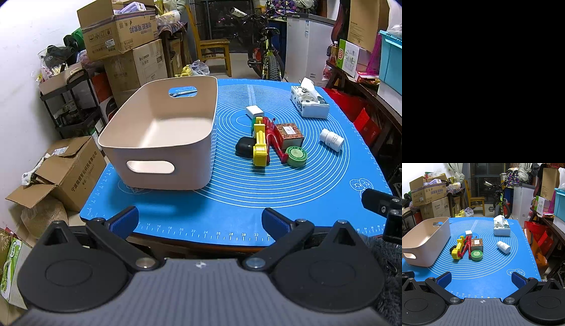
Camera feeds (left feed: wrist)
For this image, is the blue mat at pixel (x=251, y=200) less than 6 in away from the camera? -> No
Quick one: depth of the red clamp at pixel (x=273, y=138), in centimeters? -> 39.8 cm
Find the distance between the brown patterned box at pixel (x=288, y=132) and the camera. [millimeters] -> 379 mm
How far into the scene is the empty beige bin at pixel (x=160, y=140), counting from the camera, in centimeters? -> 46.1 cm
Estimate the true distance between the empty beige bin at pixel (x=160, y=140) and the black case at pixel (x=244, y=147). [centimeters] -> 20.9 cm
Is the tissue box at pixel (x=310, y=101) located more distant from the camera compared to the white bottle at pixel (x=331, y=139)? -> Yes
